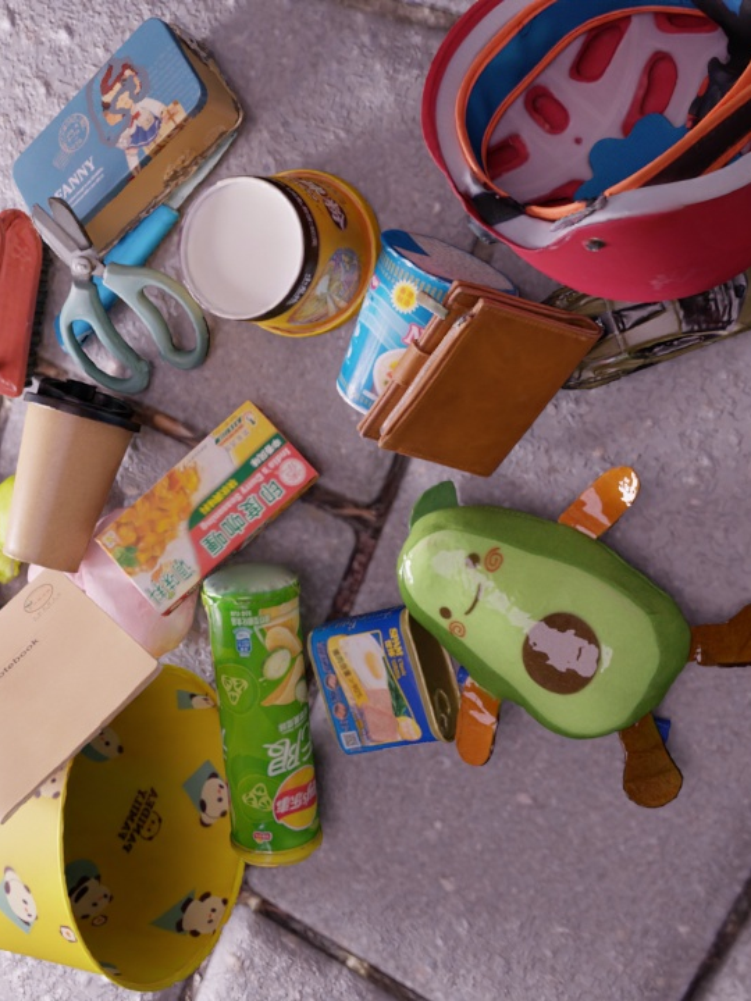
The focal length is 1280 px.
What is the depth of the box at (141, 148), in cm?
94.1
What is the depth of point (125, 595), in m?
0.98
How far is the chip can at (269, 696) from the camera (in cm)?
94.2
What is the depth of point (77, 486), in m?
0.93
